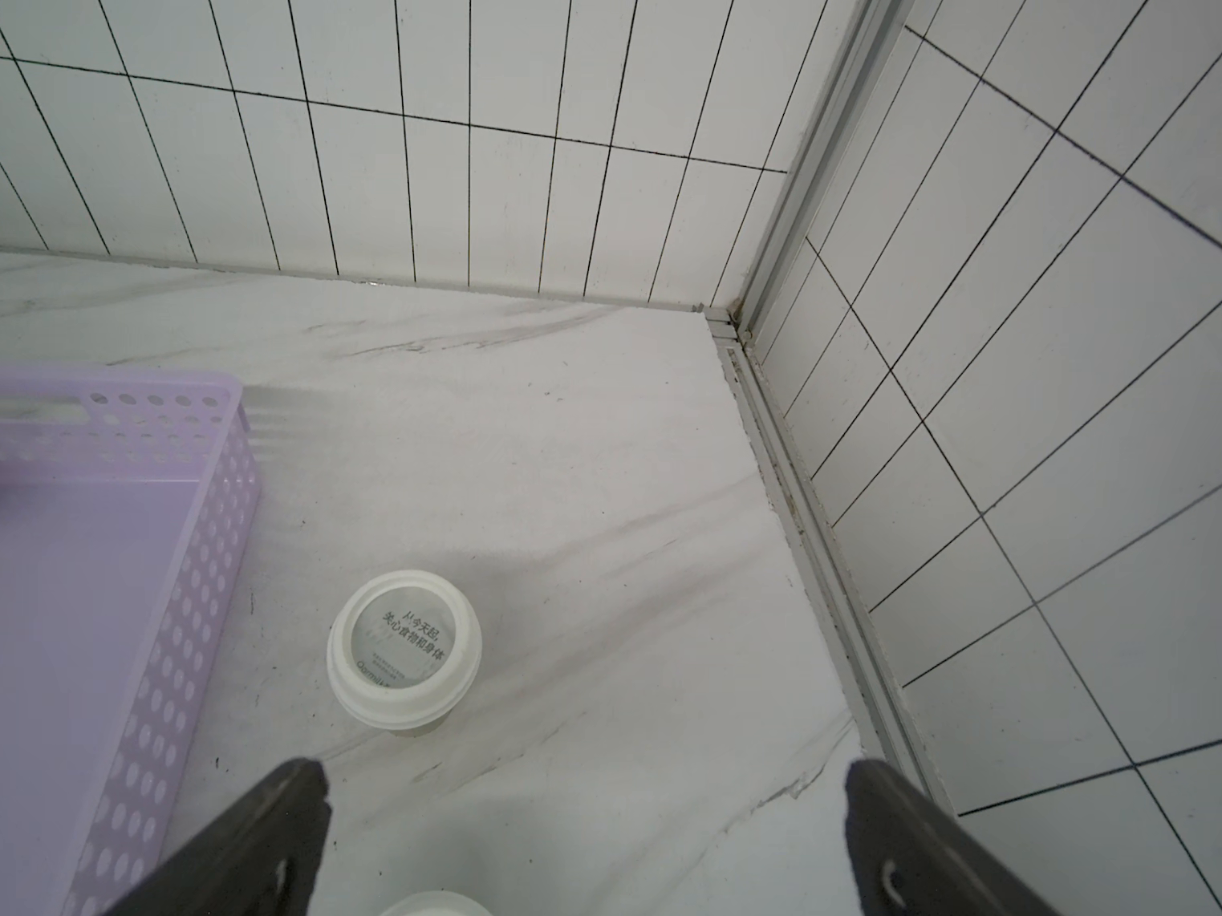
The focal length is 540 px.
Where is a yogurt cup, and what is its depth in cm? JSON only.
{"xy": [406, 639], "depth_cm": 26.9}
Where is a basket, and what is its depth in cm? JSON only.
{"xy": [21, 679], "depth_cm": 28.4}
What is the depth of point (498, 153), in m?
0.503
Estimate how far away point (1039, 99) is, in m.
0.325
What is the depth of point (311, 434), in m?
0.413
